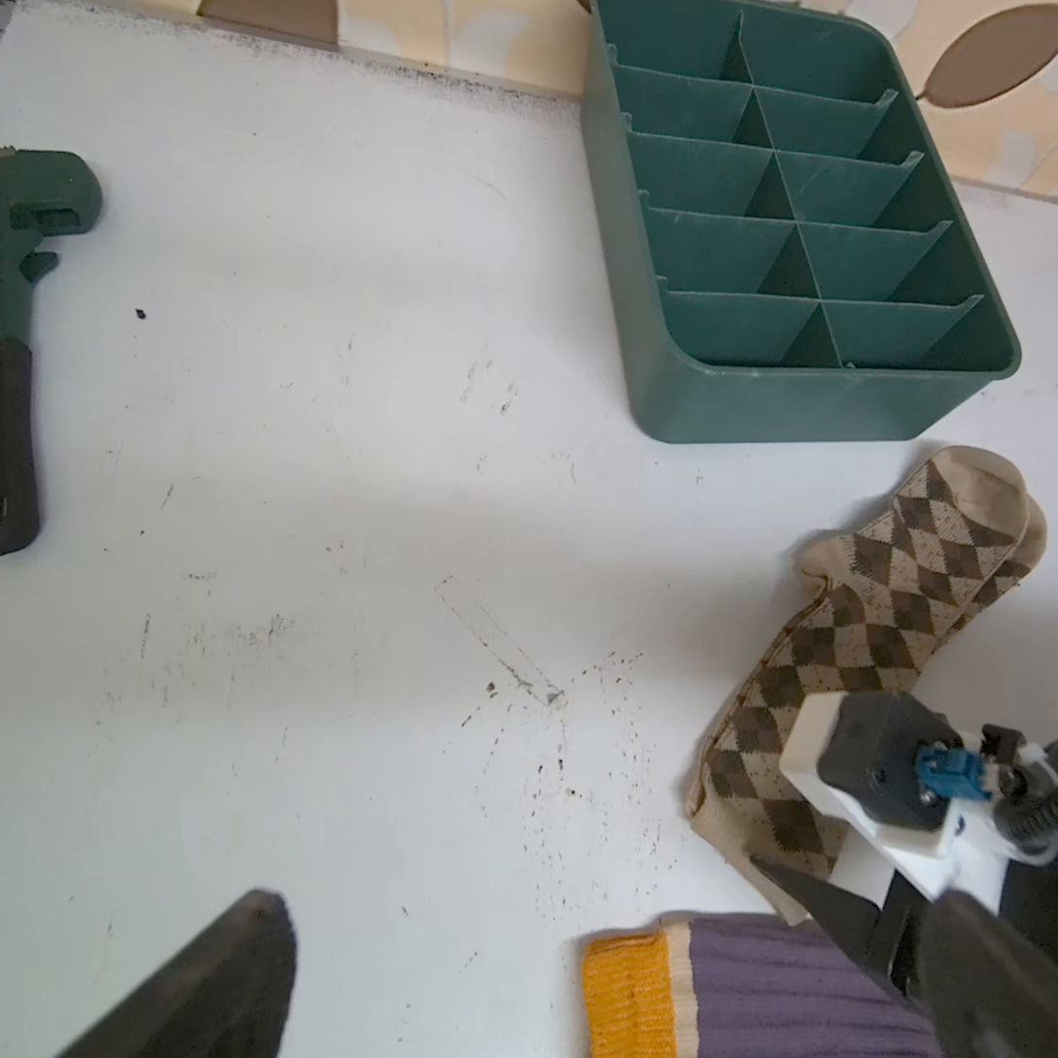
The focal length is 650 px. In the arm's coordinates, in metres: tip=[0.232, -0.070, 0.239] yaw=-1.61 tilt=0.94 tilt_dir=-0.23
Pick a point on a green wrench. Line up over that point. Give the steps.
Green wrench: at (0, 331)
Spot straight below the gripper: (476, 907)
Offset right in the picture ≈ -0.258 m
Offset up in the picture ≈ 0.244 m
Picture right, in the arm's axes = (cos(yaw), sin(yaw)) = (cos(-1.61), sin(-1.61)) = (-0.039, -0.999)
Picture up, in the arm's axes = (-sin(yaw), cos(yaw)) = (0.999, -0.039)
Move = offset right * picture right + offset up * picture up = -0.258 * (-0.039, -0.999) + 0.244 * (0.999, -0.039) = (0.254, 0.248) m
Target = tip + move = (0.232, -0.070) + (0.254, 0.248) = (0.486, 0.178) m
Length of the move = sqrt(0.254^2 + 0.248^2) = 0.355 m
Lined up to begin with (within 0.02 m)? 0.355 >= 0.02, so no
